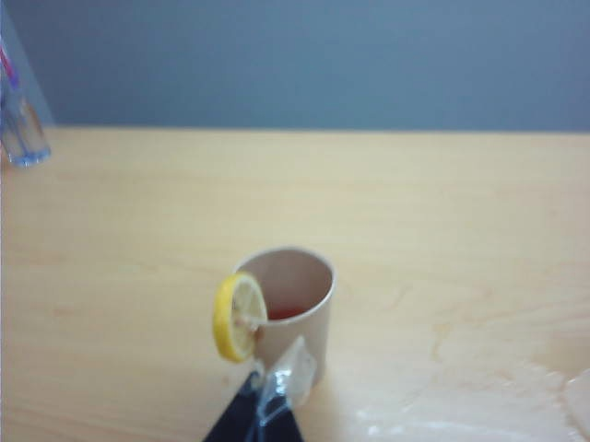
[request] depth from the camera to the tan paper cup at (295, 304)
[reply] 334 mm.
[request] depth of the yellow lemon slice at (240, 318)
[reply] 250 mm.
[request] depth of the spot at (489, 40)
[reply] 913 mm.
